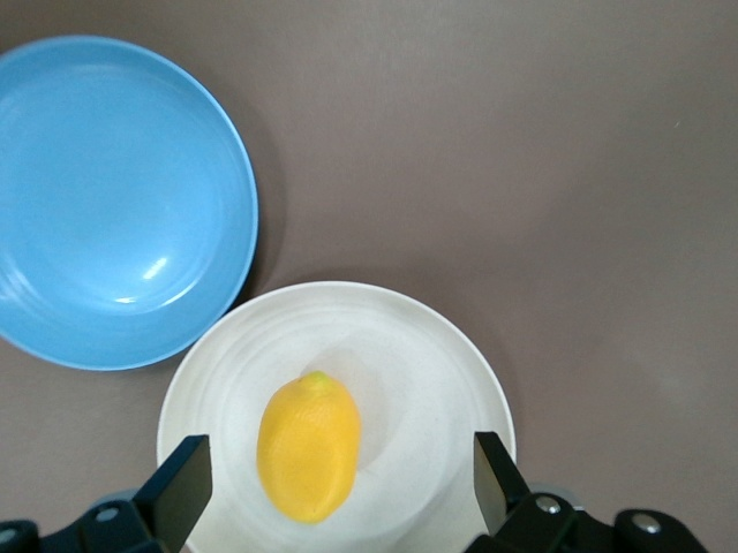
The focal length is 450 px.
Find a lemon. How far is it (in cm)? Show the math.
Position in the image: (307, 447)
Opposite edges: (298, 521), (319, 371)
Apparent size = sqrt((319 - 298)^2 + (521 - 371)^2) = 151 px
Actual size: about 7.9 cm
Distance from the camera = focal length * actual size / apparent size = 450 * 7.9 / 151 = 23.5 cm
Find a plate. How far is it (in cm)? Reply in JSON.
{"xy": [432, 356], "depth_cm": 29.2}
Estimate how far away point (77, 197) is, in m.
0.283
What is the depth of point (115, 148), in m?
0.281
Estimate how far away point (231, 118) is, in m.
0.284
